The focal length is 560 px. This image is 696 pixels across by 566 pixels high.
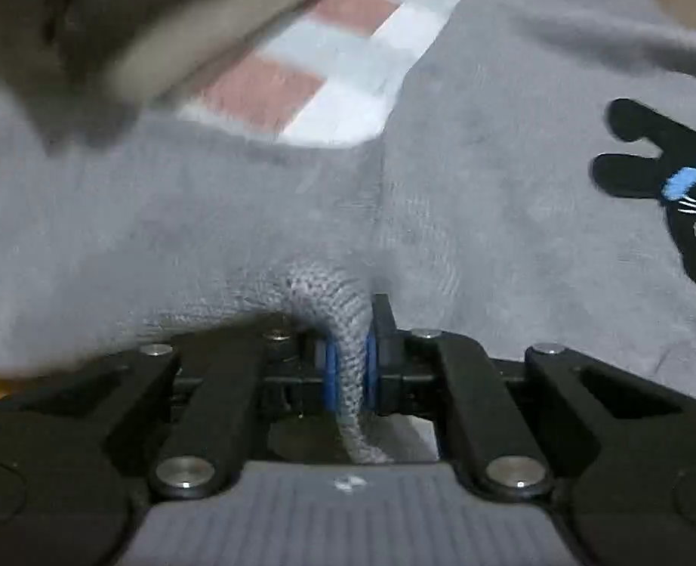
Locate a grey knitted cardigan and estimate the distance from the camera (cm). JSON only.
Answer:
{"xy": [529, 164], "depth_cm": 32.3}

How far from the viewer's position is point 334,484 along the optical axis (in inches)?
2.56

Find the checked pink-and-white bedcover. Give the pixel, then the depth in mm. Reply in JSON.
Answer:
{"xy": [340, 66], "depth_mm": 352}

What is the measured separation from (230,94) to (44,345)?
0.618 feet

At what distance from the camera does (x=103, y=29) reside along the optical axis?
0.809ft

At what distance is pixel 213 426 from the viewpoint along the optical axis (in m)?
0.08

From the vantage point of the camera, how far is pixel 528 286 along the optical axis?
27.9 cm

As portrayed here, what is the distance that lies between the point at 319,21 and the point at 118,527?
0.39m

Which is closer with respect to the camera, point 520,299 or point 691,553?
point 691,553

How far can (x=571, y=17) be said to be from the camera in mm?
395

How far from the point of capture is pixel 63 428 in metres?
0.07

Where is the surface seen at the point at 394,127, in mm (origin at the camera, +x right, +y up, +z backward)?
(27, 90, -318)

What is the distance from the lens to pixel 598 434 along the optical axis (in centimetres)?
7.0

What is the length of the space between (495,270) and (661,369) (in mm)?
108

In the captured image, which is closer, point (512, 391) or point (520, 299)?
point (512, 391)

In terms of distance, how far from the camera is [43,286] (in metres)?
0.23

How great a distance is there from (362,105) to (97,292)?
0.20m

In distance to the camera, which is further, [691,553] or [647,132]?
[647,132]

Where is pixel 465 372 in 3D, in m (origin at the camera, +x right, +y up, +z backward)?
(0.019, -0.015, -0.092)
